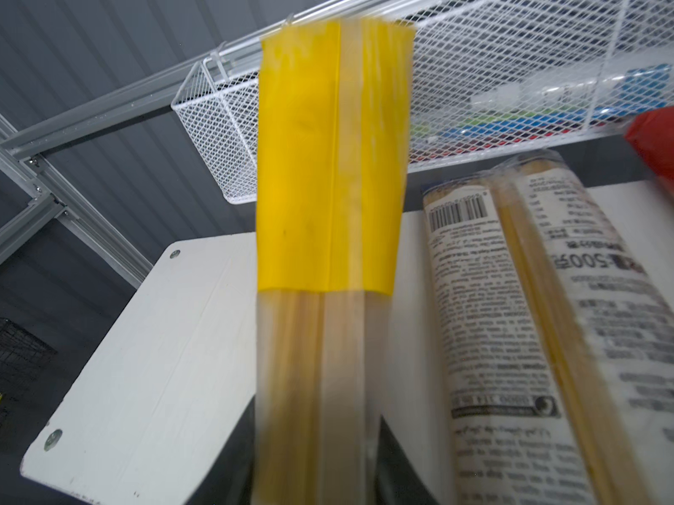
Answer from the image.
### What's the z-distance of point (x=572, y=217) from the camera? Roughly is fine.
15 centimetres

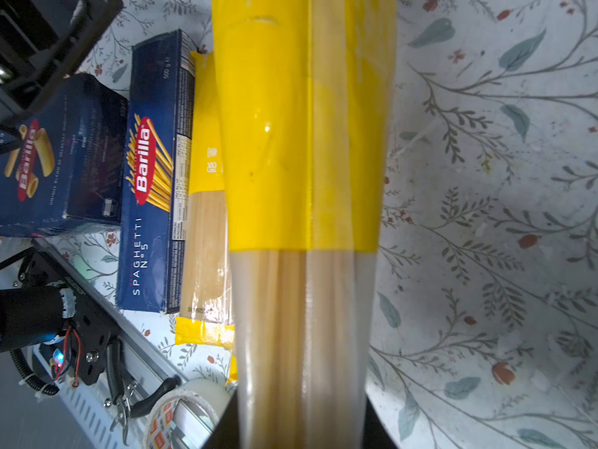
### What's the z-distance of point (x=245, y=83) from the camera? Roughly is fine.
6 centimetres

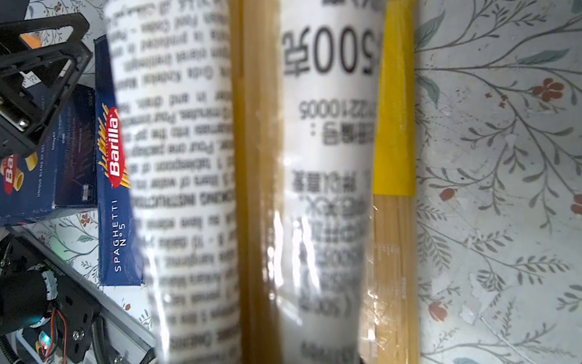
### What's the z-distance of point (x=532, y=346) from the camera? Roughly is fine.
24 centimetres

